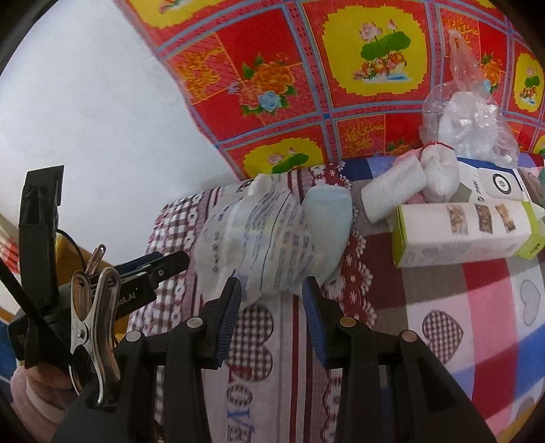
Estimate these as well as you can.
Q: Would the surface at (306, 190) be farther from the viewpoint than the surface at (332, 60)?
A: yes
Q: Determine whether the surface at (167, 91) is positioned at a distance of less than 300 millimeters from the camera.
A: yes
Q: Of the surface at (208, 240) and the surface at (324, 389), which lies nearer to the camera?
A: the surface at (324, 389)
Q: How far apart, point to point, are the surface at (167, 91) and the surface at (324, 389)?
A: approx. 351 millimeters
Q: How far away does the surface at (281, 124) sit from the point where this was shot?
A: approx. 224 millimeters
Q: Length of the straight line joining the surface at (208, 240) and the surface at (444, 147)?
A: approx. 295 millimeters
Q: How far does the camera sit from the surface at (444, 147)?
A: approx. 162 millimeters
Q: Roughly how far is the surface at (332, 60) from the surface at (281, 124) in the actual scene?
A: approx. 98 millimeters
